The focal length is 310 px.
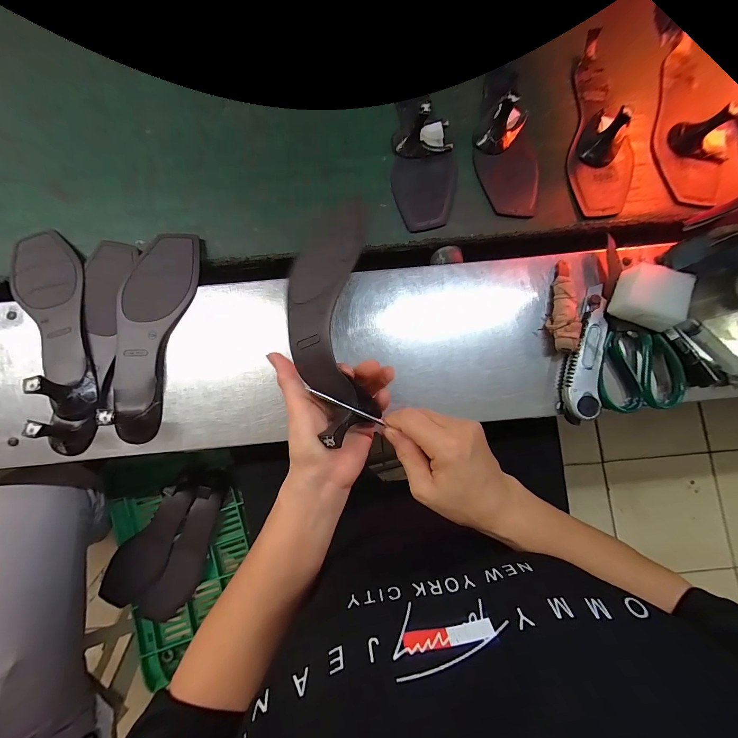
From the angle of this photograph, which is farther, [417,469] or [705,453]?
[705,453]

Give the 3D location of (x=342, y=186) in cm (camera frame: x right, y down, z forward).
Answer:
(-3.6, -24.7, 42.0)

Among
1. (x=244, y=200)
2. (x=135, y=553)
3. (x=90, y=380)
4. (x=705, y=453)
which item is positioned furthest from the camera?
(x=705, y=453)

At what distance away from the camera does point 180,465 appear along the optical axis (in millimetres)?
548

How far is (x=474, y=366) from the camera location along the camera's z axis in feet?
1.224

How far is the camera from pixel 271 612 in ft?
0.814

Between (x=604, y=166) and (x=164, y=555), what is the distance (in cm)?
90.8

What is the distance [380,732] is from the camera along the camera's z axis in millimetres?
233

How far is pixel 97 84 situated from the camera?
0.435 meters

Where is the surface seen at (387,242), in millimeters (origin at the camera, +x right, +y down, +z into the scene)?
(24, -168, 412)

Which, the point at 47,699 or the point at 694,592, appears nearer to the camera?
the point at 694,592

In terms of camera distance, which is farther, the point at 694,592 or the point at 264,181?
the point at 264,181

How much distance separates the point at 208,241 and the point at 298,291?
21.4 centimetres

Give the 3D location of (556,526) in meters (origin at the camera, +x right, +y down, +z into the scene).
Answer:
(0.161, 0.135, 0.267)

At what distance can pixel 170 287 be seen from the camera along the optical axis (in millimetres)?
381

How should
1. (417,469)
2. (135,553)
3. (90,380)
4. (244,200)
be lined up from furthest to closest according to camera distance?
(135,553) > (244,200) > (90,380) > (417,469)

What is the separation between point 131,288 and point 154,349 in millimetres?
86

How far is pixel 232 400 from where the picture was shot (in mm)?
368

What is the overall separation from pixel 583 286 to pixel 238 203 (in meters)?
0.464

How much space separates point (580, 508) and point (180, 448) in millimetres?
1444

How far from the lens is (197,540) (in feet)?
1.797

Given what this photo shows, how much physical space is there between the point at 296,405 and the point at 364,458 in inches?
3.27

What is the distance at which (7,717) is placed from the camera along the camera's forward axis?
39.4 cm
